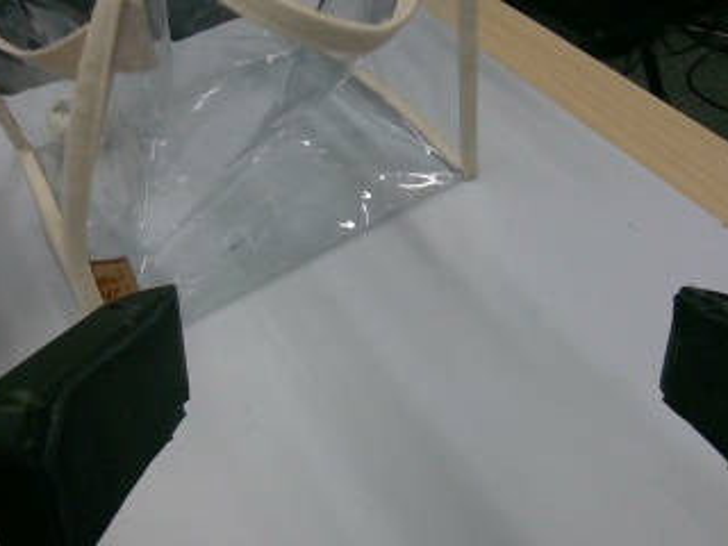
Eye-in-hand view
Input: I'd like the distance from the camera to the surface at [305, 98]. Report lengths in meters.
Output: 0.389 metres
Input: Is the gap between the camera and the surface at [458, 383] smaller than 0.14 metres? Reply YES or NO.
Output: NO
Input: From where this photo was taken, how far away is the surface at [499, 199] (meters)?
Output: 0.320 metres
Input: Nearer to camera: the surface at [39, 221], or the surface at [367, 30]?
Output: the surface at [367, 30]
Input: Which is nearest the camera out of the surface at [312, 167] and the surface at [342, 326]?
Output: the surface at [342, 326]
